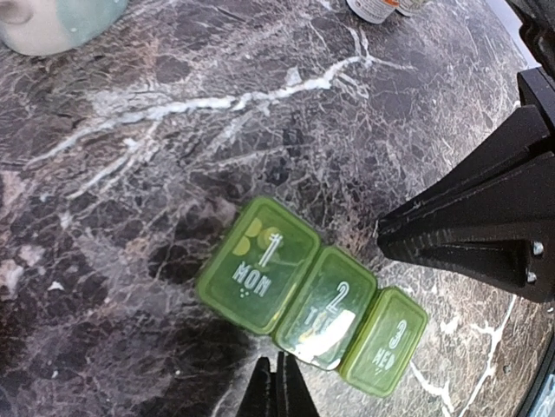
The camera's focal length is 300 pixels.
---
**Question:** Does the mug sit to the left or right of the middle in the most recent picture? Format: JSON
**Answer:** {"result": "left"}

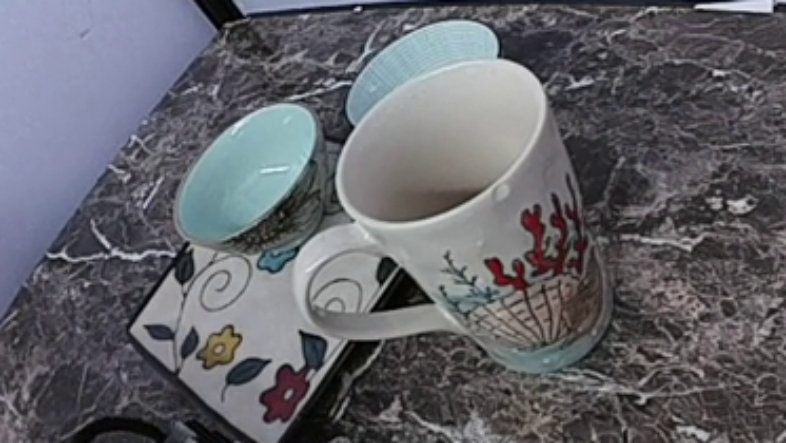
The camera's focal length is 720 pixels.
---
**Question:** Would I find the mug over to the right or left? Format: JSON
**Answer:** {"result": "right"}

